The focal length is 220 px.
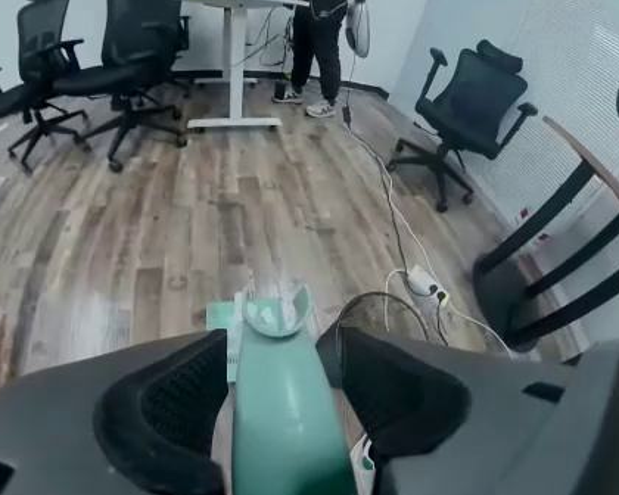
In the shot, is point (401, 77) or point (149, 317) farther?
point (401, 77)

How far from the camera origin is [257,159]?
3.618 ft

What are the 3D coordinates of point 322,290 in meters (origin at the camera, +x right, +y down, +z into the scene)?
(0.045, 0.154, 0.787)

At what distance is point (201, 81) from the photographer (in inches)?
59.96

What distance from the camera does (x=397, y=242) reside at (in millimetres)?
1006

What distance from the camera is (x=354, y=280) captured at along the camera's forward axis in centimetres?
84.2

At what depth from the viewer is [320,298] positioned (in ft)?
2.532

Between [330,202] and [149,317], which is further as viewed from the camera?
[330,202]

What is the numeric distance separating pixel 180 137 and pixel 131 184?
0.384 meters

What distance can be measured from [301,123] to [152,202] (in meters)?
1.151

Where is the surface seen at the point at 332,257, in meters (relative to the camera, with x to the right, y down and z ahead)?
(0.090, 0.038, 0.877)

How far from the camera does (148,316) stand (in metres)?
0.590

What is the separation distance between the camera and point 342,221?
99.4 centimetres

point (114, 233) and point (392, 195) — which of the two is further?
point (392, 195)

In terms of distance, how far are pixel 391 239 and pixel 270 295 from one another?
1.987ft

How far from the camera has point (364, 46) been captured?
1.160 meters

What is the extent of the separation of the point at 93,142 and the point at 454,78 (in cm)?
244.9

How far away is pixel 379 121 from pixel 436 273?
59.81 inches

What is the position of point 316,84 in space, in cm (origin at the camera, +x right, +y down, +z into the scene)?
(10.8, -173.6, 201.8)

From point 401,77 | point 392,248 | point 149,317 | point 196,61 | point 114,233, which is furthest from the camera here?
point 401,77

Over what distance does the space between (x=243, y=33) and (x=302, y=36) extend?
806mm

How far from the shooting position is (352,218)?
1.019 metres

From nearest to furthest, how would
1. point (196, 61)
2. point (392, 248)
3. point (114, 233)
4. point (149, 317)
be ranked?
point (149, 317), point (114, 233), point (392, 248), point (196, 61)
